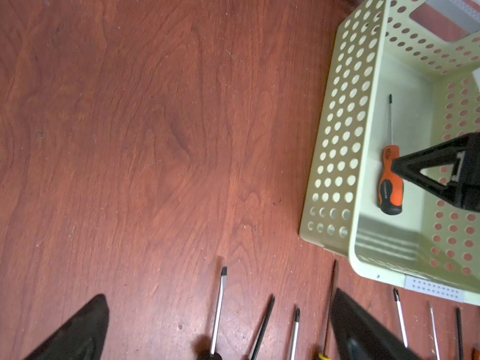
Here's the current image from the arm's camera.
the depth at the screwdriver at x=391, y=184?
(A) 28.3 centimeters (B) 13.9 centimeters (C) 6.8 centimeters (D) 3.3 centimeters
(A)
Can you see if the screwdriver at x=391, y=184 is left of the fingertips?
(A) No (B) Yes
(A)
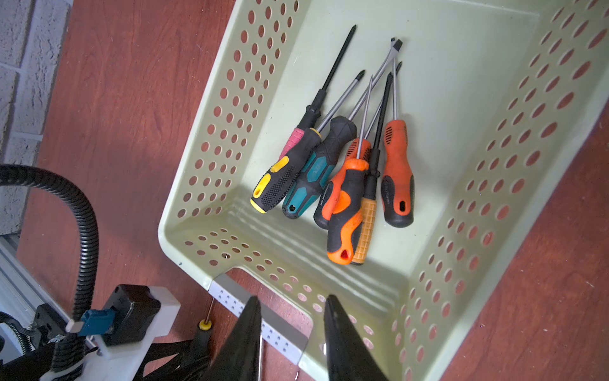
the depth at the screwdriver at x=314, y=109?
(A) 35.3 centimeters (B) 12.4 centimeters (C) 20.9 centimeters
(C)
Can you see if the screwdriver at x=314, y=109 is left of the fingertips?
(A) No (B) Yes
(A)
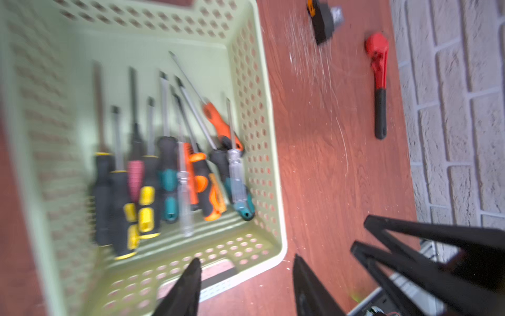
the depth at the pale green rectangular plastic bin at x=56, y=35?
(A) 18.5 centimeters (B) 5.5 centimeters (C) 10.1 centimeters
(A)
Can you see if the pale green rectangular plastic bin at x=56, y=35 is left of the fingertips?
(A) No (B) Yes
(B)
